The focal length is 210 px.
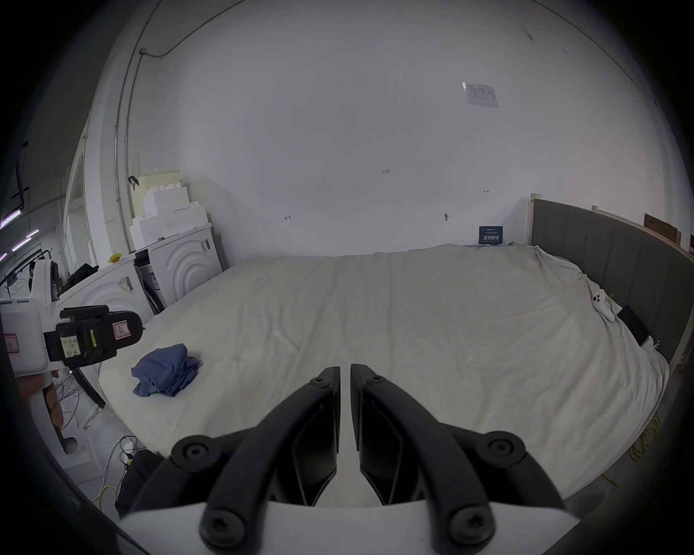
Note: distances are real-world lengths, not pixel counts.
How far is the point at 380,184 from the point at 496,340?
39.13 inches

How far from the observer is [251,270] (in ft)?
3.670

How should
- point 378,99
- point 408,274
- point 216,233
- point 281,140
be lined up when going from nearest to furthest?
1. point 408,274
2. point 378,99
3. point 281,140
4. point 216,233

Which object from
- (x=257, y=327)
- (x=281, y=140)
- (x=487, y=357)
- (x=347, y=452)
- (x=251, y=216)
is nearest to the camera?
(x=347, y=452)

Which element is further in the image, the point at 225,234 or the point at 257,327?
the point at 225,234

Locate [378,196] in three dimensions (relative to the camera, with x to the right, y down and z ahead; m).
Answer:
(0.184, -0.475, 1.124)

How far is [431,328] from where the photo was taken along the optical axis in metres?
0.500

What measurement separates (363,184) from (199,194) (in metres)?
1.317

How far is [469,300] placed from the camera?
0.578 meters

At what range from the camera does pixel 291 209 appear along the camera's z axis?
124.2cm

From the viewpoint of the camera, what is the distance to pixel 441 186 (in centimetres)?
103.5

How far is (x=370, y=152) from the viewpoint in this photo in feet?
3.379

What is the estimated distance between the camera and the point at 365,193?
1.131m

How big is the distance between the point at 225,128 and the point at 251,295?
4.174ft

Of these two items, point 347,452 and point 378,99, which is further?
point 378,99

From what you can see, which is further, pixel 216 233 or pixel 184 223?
pixel 216 233

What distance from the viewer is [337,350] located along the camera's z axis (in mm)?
479

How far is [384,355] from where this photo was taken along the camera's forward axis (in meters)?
0.443

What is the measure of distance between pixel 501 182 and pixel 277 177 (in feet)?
4.630

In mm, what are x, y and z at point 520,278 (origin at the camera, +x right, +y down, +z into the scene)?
(672, 3, 615)

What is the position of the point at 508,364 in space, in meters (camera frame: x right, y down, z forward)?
(0.352, 0.190, 0.333)

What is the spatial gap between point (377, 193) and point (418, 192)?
0.234 metres

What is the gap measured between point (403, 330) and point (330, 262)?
669 mm
